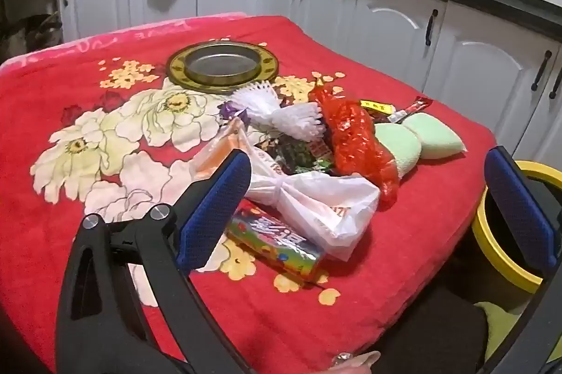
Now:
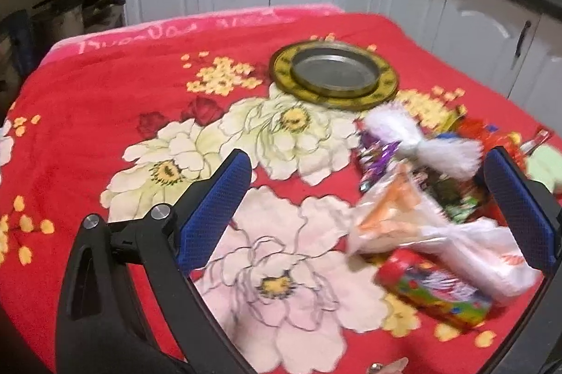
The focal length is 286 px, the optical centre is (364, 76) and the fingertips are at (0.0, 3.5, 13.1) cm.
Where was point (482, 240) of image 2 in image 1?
[307, 188]
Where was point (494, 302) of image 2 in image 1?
[324, 253]
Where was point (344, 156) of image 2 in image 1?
[214, 129]
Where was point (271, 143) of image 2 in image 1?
[155, 120]
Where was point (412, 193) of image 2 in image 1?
[241, 144]
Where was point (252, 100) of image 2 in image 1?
[148, 90]
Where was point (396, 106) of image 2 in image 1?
[263, 86]
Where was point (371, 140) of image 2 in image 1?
[230, 112]
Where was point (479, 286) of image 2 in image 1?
[305, 234]
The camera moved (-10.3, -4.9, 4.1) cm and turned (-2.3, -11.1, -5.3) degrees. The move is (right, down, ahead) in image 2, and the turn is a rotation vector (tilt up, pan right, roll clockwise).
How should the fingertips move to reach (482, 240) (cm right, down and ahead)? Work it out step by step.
In image 1: (307, 188)
Lens distortion: too large to triangulate
Estimated depth ≈ 18.2 cm
Right of the camera ≈ 9.2 cm
Down from the camera ≈ 12.8 cm
From the fingertips = (right, down, depth) - fingertips = (9.2, 12.8, 18.2) - (0.0, 3.5, 13.1) = (9.2, 9.3, 5.1) cm
If I closed now, would that point be between the fingertips? no
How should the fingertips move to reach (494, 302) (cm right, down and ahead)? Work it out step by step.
In image 1: (324, 253)
Lens distortion: too large to triangulate
Estimated depth ≈ 14.5 cm
Right of the camera ≈ 9.7 cm
Down from the camera ≈ 16.9 cm
From the fingertips = (right, down, depth) - fingertips = (9.7, 16.9, 14.5) - (0.0, 3.5, 13.1) = (9.7, 13.4, 1.4) cm
If I closed now, would that point be between the fingertips? no
